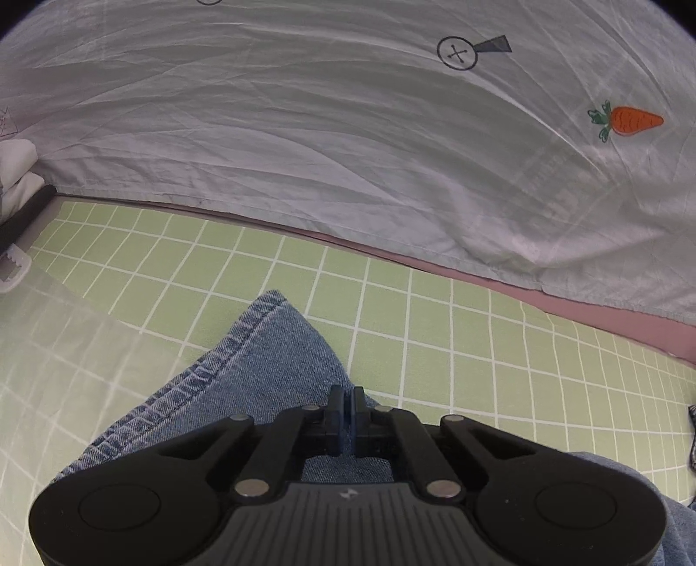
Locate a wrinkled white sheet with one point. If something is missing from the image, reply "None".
(305, 131)
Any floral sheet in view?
nope
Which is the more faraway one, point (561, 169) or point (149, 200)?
Point (149, 200), it's more distant.
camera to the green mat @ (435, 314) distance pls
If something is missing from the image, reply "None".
Depth: 26.0 centimeters.
